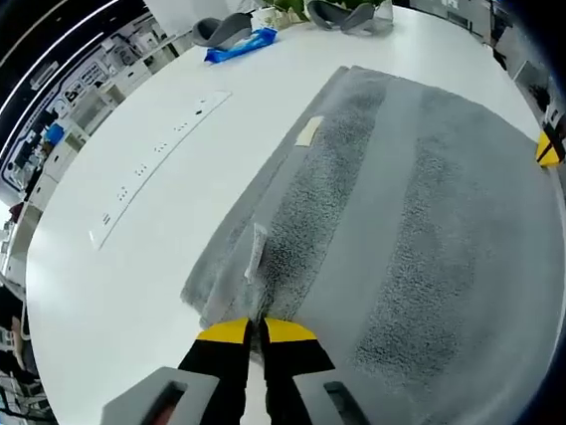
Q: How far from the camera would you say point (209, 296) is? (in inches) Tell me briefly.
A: It's 5.0 inches away.
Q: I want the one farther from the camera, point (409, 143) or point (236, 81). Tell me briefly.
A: Point (236, 81) is further away.
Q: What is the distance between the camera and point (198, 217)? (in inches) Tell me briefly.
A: Maybe 6.8 inches.
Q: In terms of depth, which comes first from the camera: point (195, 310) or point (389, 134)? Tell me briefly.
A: Should be point (195, 310).
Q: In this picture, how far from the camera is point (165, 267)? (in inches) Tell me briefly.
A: 6.2 inches.
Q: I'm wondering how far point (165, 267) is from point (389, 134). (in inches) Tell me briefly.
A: My estimate is 8.8 inches.
